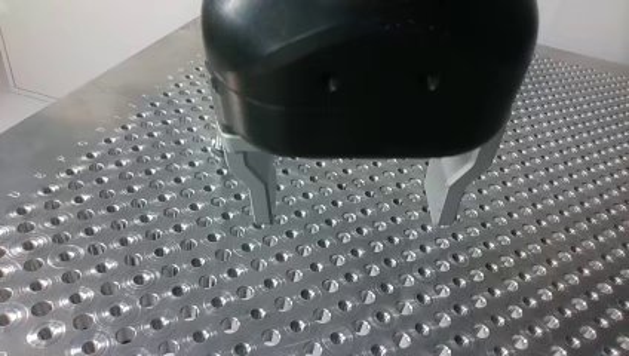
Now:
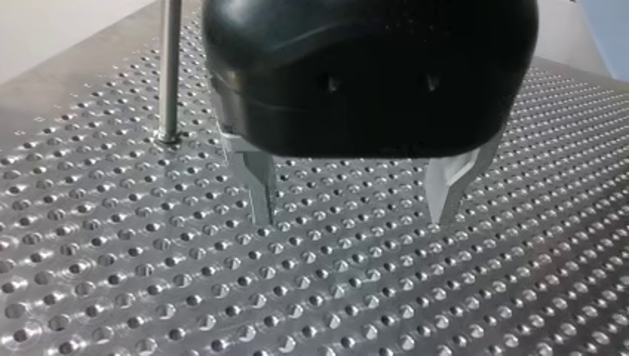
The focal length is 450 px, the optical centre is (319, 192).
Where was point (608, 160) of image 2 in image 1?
out of view
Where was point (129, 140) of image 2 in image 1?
[187, 149]
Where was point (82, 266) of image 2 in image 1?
[146, 276]
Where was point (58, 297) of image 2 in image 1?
[122, 307]
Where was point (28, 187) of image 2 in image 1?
[92, 197]
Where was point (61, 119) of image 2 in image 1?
[121, 129]
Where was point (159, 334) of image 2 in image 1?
[224, 349]
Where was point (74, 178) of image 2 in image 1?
[136, 188]
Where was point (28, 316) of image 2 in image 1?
[96, 327]
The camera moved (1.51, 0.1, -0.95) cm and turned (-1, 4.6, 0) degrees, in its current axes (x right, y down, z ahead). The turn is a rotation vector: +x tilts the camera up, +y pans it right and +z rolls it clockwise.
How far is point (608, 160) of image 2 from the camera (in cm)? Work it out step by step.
Match in image 1: out of view, so can't triangulate
Depth ≈ 46.8 cm
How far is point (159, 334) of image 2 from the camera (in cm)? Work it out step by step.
Match in image 1: (224, 349)
Lens distortion: small
Without the rotation = (224, 349) rotated by (1, -4.6, 0) degrees = (186, 343)
Shift in x = 186 - 159 = 27 px
Pixels from centre = 186 - 319 = -133 px
Depth = (focal length · move right - pixels from centre · move ahead) / shift = (450 · 1.51 - (-133) · (-0.95)) / 27 = (679.5 - 126.35) / 27 = 553.15 / 27 = 20.5 cm
